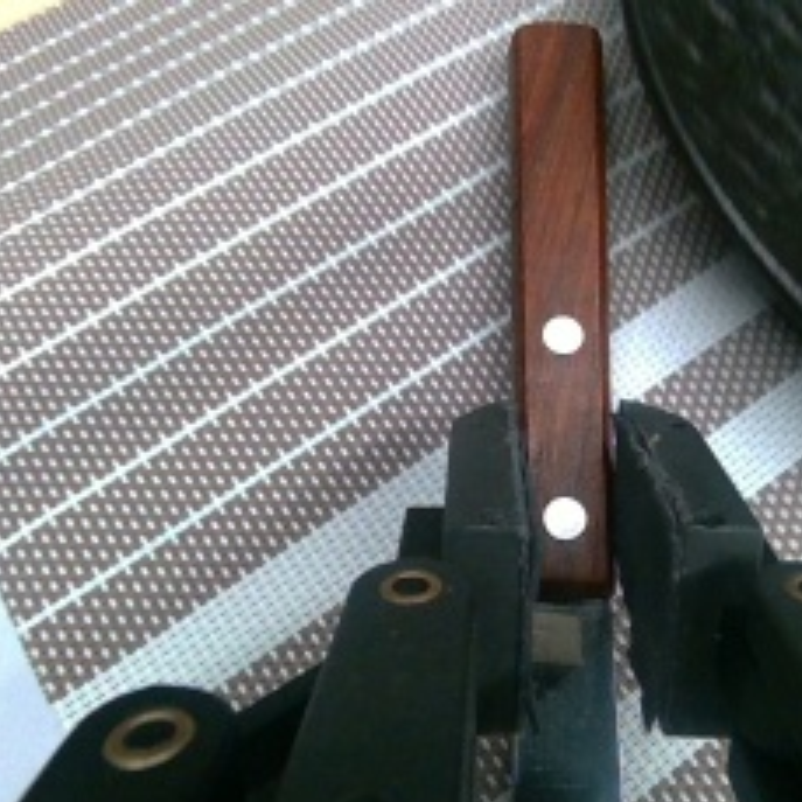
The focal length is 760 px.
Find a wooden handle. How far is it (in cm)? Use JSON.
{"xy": [558, 313], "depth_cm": 9.8}
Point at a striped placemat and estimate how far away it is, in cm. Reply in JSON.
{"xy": [183, 187], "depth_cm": 13.4}
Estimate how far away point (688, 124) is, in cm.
11.0
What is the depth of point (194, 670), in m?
0.107
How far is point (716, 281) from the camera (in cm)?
12.8
